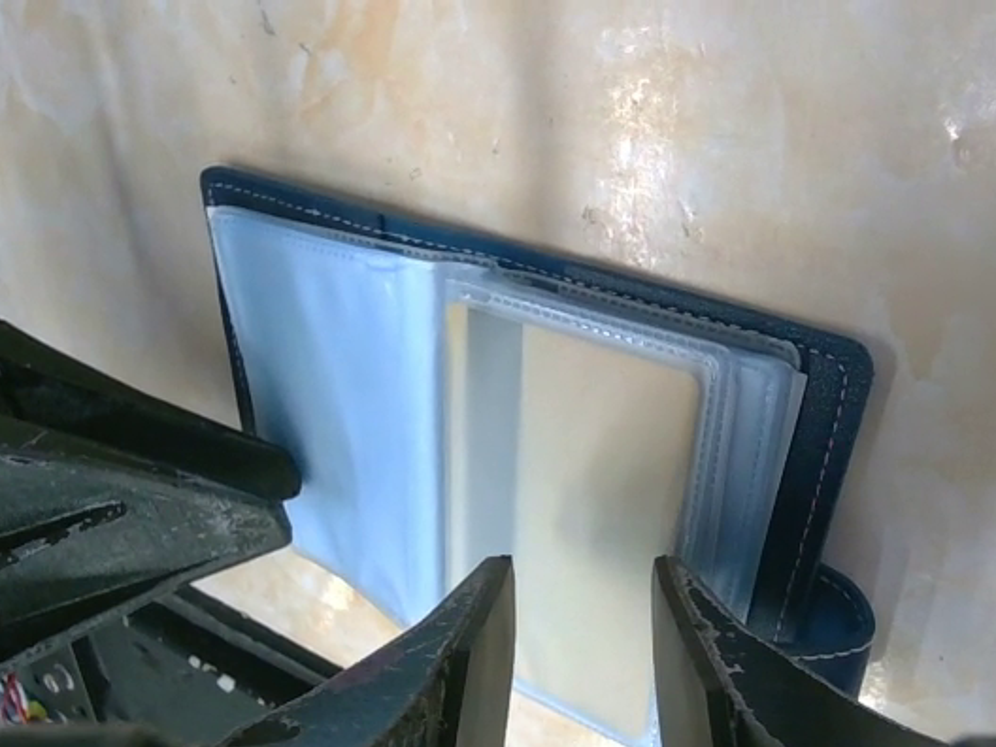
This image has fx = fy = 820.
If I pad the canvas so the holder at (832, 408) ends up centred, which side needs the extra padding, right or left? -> Right
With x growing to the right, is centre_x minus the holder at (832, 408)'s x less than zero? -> Yes
